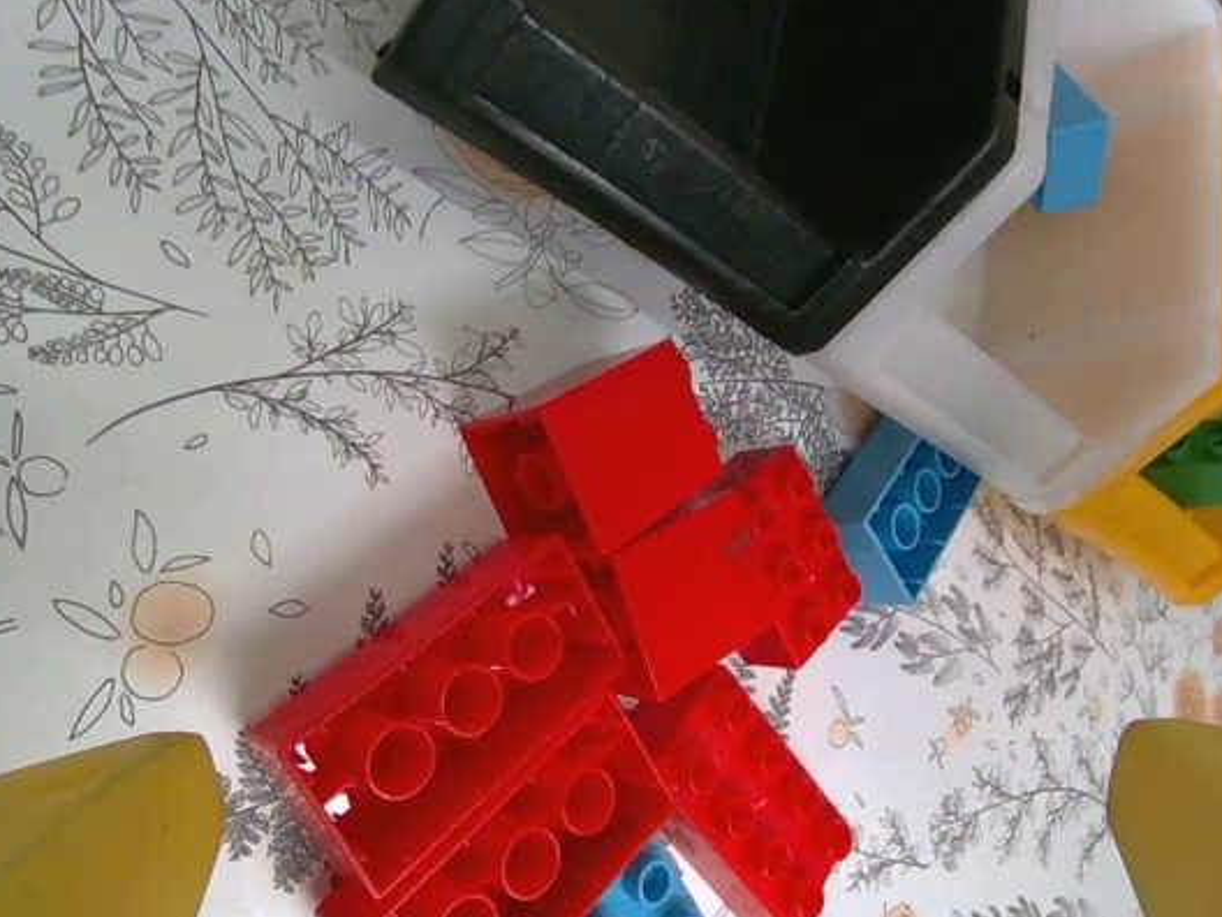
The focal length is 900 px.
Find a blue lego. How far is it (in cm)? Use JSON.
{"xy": [899, 503], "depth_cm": 25.4}
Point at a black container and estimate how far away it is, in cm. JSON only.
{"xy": [748, 70], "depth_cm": 26.2}
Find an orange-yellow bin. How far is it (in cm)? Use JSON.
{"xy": [1190, 552], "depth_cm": 33.4}
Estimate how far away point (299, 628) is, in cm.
16.6
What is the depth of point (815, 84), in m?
0.256
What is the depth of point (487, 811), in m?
0.160
